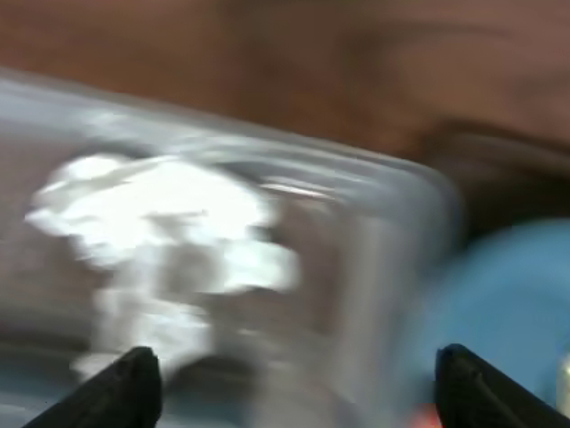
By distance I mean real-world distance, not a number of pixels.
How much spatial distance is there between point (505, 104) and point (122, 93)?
0.777 feet

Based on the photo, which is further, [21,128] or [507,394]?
[21,128]

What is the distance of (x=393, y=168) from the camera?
0.275 m

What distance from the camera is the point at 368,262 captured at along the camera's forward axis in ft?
0.892

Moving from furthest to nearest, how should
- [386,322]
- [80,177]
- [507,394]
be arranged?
[386,322], [80,177], [507,394]

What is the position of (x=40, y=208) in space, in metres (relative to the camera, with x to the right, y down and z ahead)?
(-0.137, -0.003, 0.254)

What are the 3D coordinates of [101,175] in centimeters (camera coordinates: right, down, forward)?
(-10.1, -2.1, 24.9)

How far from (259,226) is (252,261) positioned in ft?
0.066

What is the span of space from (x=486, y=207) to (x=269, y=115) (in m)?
0.148

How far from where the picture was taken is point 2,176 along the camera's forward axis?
25.3 cm

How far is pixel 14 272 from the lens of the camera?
0.252 m

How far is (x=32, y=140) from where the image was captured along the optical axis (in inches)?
10.05

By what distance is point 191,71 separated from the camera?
26.6 centimetres

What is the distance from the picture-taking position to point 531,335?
0.277 metres

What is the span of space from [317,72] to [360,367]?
0.180 meters

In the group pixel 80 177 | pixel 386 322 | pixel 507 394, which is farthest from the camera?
pixel 386 322

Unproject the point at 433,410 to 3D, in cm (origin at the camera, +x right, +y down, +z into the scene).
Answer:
(8.3, 11.0, 24.9)

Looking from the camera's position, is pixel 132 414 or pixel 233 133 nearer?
pixel 132 414

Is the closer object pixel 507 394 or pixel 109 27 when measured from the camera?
pixel 507 394

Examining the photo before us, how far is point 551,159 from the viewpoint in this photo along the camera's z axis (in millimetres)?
284

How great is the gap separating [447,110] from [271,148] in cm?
11.4

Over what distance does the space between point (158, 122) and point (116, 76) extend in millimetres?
36

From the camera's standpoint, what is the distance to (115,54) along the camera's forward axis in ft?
0.861
